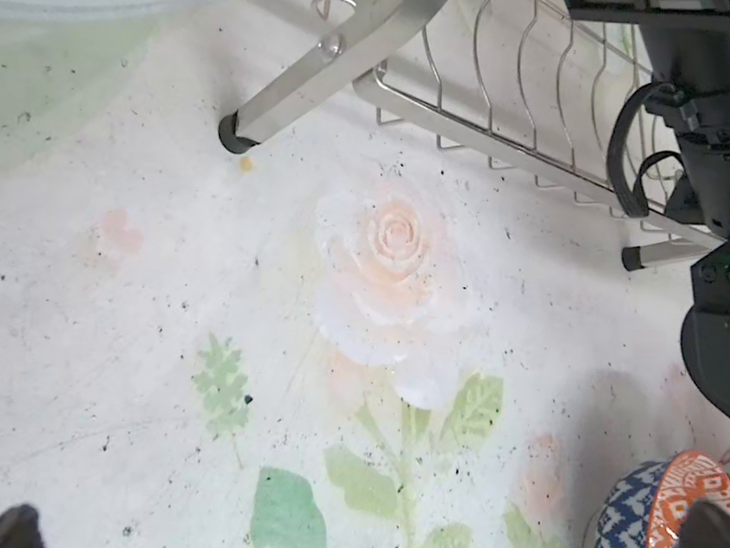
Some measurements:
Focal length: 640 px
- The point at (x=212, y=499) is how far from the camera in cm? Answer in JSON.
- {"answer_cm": 24.8}
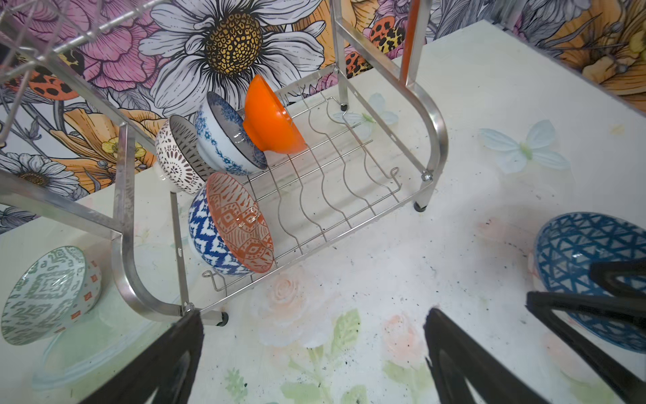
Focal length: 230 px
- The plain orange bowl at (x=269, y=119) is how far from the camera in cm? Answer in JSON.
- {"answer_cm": 27.5}
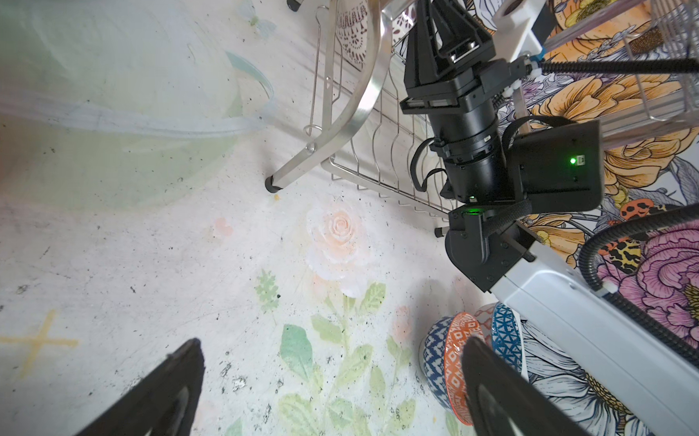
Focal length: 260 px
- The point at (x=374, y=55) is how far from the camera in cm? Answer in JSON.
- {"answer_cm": 15.9}
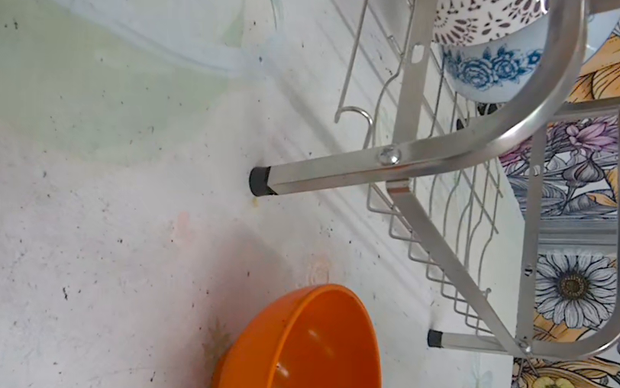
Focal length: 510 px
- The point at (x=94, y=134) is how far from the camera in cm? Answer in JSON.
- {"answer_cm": 20.2}
